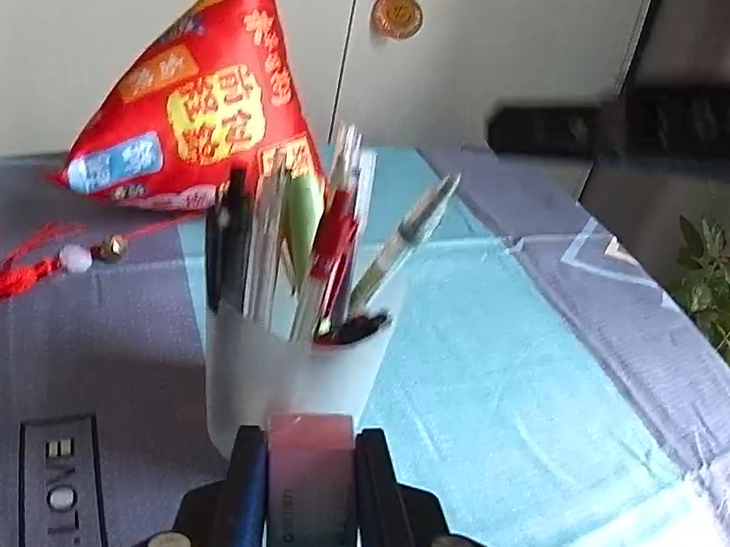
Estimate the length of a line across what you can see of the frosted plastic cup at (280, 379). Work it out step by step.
Real size ≈ 6.7 cm
Edges: (205, 382), (376, 376)
Apparent size = sqrt((376 - 205)^2 + (382 - 376)^2) = 171 px
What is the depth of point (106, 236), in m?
0.35
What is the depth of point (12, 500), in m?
0.20
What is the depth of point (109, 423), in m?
0.24
